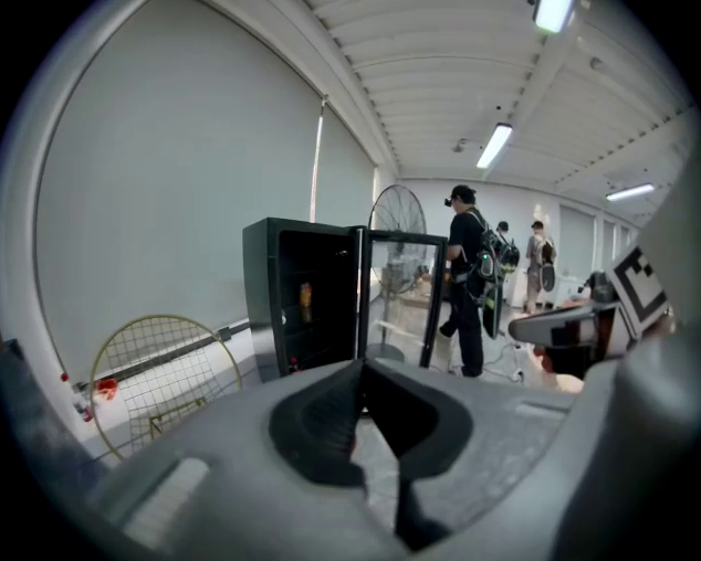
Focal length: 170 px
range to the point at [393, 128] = 1.977 m
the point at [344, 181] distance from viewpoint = 1.841 m
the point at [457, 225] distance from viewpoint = 1.090 m
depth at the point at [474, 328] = 1.049 m
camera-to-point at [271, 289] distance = 0.457 m
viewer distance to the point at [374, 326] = 0.781 m
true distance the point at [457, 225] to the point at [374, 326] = 0.983 m
